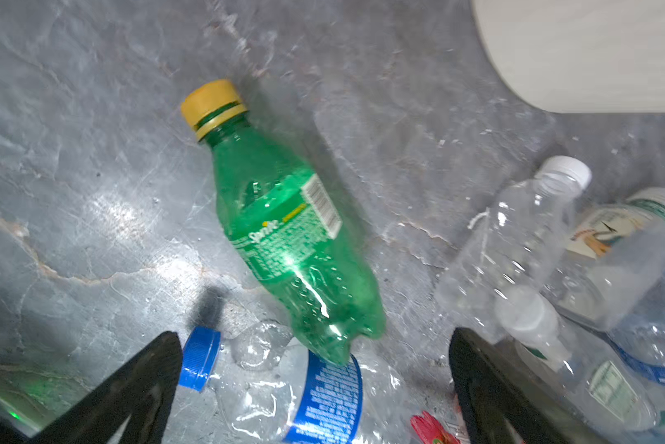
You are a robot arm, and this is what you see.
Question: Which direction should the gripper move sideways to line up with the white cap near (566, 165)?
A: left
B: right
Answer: B

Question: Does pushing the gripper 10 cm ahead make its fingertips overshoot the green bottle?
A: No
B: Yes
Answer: B

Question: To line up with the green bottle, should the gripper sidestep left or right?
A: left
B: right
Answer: A

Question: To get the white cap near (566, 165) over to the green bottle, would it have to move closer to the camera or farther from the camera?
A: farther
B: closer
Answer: B

